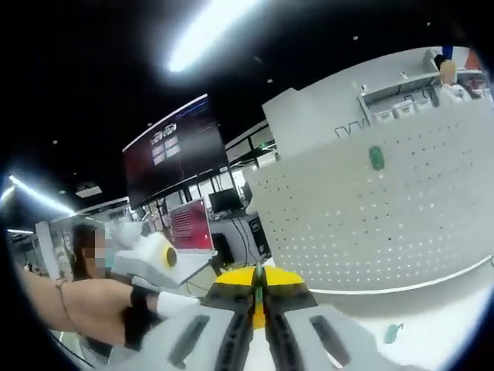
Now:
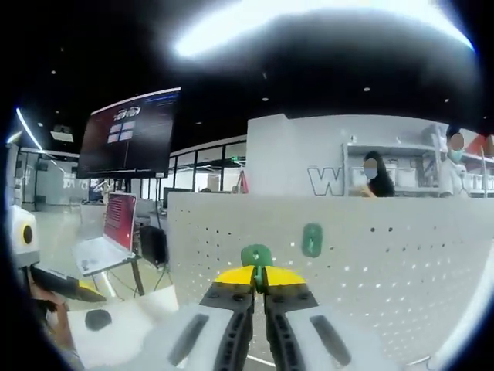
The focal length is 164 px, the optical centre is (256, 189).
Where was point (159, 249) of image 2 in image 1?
[225, 251]
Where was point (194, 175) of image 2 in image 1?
[230, 174]
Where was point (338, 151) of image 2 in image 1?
[355, 104]
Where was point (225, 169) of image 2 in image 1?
[258, 158]
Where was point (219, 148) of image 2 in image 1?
[245, 141]
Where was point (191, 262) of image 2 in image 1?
[288, 222]
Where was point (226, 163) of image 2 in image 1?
[256, 153]
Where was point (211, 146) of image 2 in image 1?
[236, 142]
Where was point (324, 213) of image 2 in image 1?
[377, 137]
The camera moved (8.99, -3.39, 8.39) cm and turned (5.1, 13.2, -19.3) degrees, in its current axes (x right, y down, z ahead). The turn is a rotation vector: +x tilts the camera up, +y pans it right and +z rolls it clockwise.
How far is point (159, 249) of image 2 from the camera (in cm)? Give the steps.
In image 1: (225, 251)
Lens distortion: too large to triangulate
Depth by eye ~ 208.4 cm
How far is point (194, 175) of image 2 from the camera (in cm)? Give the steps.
In image 1: (230, 174)
Lens distortion: small
With the camera's turn undone = (230, 174) rotated by (-5.1, -13.2, 19.3) degrees = (195, 173)
Parallax in y = 173 - 175 = -2 px, too small to triangulate
Depth by eye ~ 471.0 cm
